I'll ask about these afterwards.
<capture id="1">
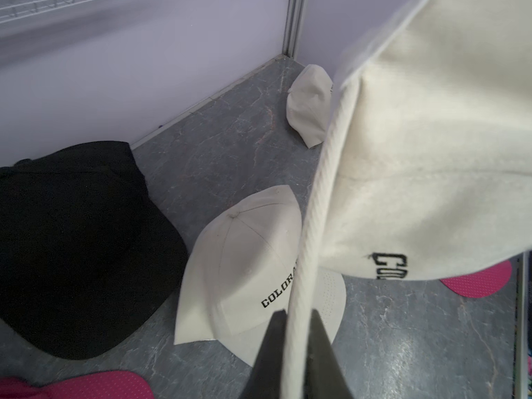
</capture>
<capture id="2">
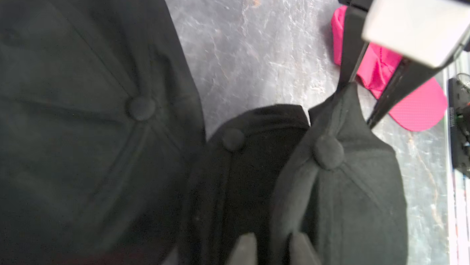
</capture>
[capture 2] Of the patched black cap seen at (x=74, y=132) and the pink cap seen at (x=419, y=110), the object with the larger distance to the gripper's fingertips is the pink cap.
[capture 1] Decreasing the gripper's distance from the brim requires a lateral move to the left.
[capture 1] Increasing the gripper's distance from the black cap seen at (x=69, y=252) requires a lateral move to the right.
